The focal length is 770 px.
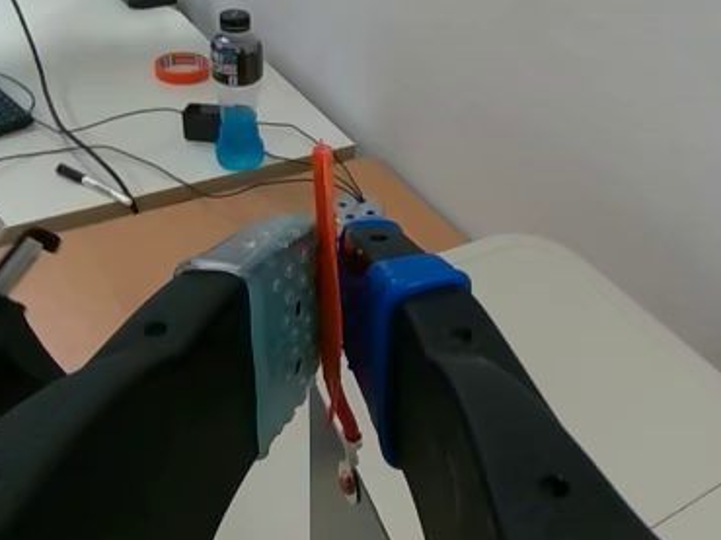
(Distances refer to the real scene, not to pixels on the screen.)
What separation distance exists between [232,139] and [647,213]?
1.911ft

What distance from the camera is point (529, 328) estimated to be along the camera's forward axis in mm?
579

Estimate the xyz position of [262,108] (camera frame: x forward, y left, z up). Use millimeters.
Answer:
(1213, 156, 258)

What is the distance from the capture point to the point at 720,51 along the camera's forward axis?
2.021 ft

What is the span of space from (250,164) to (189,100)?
22.0cm

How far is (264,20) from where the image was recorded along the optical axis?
4.423 feet

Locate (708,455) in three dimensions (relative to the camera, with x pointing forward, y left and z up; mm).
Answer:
(502, -233, -124)

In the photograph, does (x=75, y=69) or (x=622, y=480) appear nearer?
(x=622, y=480)

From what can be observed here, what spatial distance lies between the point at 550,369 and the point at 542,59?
15.34 inches

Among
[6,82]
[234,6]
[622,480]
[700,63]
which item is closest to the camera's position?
[622,480]

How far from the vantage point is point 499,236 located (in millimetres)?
652

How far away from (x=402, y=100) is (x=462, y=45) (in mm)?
166

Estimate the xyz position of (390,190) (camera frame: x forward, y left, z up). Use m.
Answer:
(1.082, -0.044, 0.114)

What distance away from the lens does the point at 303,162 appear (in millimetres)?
1108

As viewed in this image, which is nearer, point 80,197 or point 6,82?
point 80,197

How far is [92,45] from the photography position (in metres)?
1.354

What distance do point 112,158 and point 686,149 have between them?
0.762m

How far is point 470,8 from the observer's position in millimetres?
868

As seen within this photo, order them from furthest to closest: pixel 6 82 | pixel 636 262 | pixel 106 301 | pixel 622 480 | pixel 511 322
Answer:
pixel 6 82 > pixel 106 301 > pixel 636 262 > pixel 511 322 > pixel 622 480

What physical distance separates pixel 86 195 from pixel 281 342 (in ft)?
3.166

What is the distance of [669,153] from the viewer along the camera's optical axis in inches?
27.29

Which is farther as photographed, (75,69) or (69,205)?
(75,69)

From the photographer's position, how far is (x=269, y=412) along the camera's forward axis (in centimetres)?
11.2
